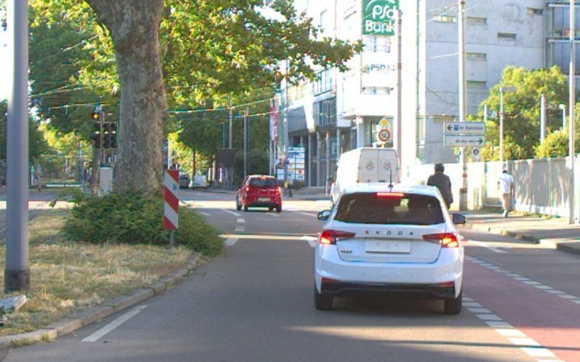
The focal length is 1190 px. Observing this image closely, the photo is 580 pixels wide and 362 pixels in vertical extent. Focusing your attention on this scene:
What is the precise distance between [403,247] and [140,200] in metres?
10.6

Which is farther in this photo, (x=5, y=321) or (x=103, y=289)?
(x=103, y=289)

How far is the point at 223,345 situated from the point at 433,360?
194cm

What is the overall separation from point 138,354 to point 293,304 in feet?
13.5

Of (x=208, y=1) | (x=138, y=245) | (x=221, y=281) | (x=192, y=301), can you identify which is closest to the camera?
(x=192, y=301)

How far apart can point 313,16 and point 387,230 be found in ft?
67.1

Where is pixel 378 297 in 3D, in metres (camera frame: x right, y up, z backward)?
(0.96, -1.20, -12.87)

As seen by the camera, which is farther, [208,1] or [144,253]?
[208,1]

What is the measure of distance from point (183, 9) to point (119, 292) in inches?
670

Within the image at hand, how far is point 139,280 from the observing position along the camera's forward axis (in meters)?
15.5

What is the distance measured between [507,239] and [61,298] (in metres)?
18.5

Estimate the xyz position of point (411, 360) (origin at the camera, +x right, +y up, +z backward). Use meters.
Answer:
(1.01, -1.43, -9.89)

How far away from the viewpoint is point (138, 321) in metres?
12.3

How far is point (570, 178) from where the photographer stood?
36.1 meters

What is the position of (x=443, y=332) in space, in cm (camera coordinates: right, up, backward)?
(153, -144, -1185)

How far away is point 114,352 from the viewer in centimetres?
1013

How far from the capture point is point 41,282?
15067 mm

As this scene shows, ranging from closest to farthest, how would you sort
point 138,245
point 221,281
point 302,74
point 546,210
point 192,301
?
point 192,301, point 221,281, point 138,245, point 302,74, point 546,210

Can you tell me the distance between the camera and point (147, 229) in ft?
71.5

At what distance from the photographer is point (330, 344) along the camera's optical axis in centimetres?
1087

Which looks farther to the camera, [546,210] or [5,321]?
[546,210]

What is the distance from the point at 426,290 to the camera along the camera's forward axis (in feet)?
42.2

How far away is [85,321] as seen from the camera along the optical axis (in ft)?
38.7
